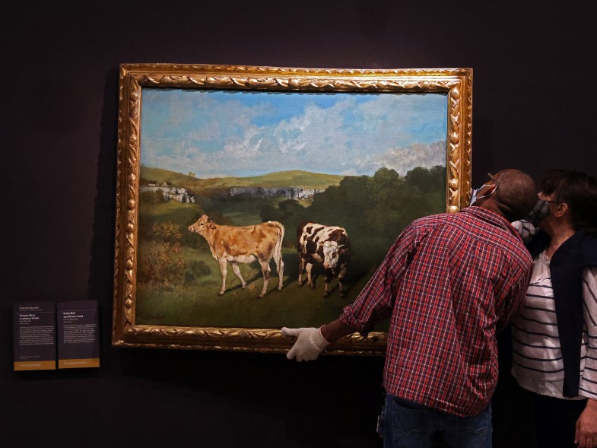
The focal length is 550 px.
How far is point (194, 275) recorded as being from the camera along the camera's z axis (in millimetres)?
2273

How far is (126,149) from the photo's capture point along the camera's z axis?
89.6 inches

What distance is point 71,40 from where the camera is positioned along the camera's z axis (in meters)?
2.42

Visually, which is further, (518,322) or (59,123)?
(59,123)

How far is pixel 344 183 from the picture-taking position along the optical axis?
225 cm

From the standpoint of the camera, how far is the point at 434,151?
2.22 metres

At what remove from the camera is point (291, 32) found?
236 cm

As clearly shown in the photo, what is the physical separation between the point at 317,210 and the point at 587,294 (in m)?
1.03

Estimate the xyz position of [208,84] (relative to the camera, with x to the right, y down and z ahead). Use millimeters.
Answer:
(-369, -573, 2272)

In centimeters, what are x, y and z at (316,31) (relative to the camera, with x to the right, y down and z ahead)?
(8, -82, 235)

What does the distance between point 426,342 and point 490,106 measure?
1.13 metres

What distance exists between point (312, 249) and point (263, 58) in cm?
85

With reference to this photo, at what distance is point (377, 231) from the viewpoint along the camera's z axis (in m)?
2.23

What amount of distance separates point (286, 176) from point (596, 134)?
1305 mm

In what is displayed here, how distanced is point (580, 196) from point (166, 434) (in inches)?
75.9

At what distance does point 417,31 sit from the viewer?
7.64 ft

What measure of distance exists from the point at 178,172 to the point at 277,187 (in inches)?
16.5

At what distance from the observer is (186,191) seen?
2.28 metres

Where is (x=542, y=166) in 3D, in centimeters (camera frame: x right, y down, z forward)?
(102, -24, 228)
